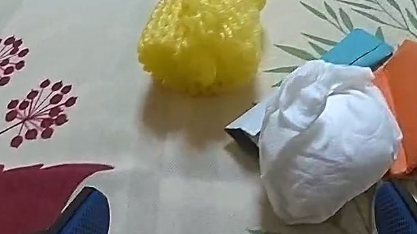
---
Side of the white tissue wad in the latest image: right.
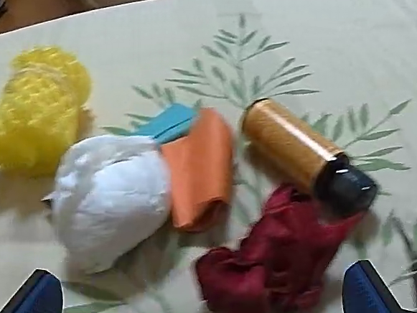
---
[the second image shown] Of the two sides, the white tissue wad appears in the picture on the left.
